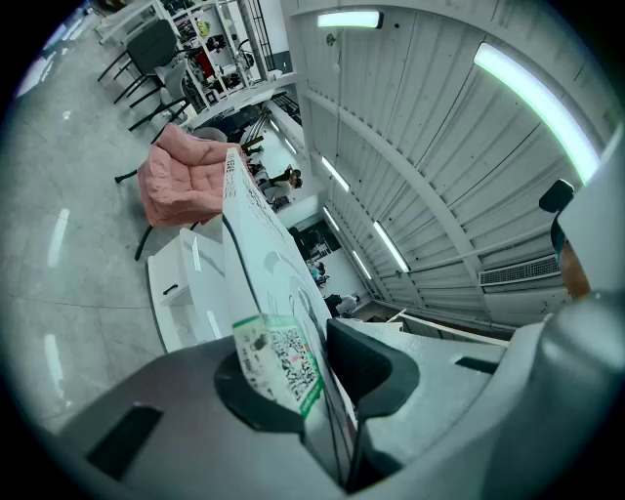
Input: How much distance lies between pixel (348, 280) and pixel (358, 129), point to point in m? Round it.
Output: About 4.3 meters.
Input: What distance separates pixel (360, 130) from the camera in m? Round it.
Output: About 2.0 meters.
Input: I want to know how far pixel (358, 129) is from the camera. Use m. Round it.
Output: About 2.0 meters.
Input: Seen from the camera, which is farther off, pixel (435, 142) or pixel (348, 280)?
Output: Pixel (348, 280).
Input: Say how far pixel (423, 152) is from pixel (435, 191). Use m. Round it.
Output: About 0.6 meters.
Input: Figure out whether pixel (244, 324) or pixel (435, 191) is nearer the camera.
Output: Pixel (244, 324).
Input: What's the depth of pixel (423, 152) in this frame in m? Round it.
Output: About 1.5 meters.
